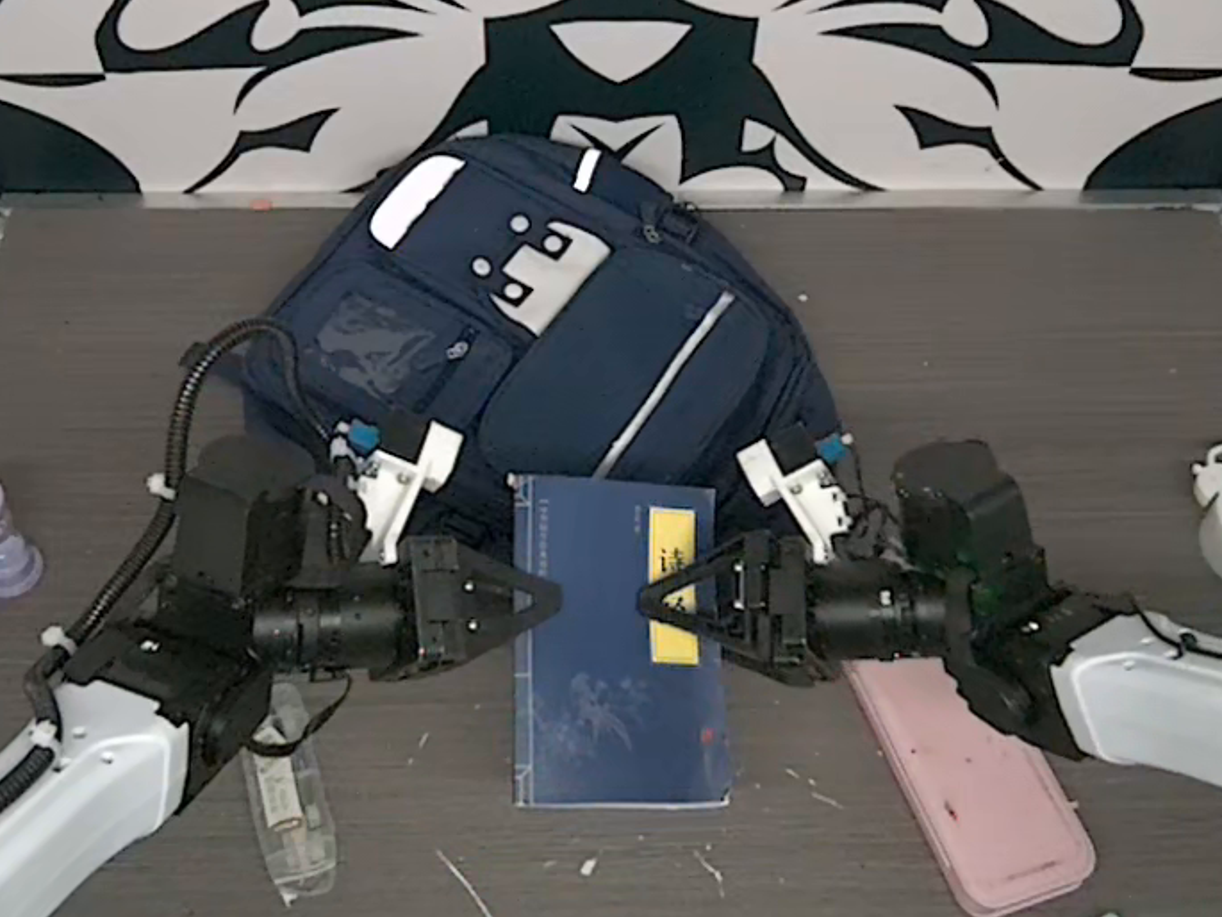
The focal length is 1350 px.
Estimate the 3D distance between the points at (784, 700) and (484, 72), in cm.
58.8
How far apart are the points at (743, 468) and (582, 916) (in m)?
0.300
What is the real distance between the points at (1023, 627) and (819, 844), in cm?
26.1
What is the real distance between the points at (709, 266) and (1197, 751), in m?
0.600
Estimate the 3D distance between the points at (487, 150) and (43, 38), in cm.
38.7
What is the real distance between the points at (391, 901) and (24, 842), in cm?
39.6
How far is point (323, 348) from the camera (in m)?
1.049
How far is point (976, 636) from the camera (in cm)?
71.6
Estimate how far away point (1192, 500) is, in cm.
101.8
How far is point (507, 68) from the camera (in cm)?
118.0
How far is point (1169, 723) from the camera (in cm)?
60.6
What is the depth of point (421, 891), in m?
0.855
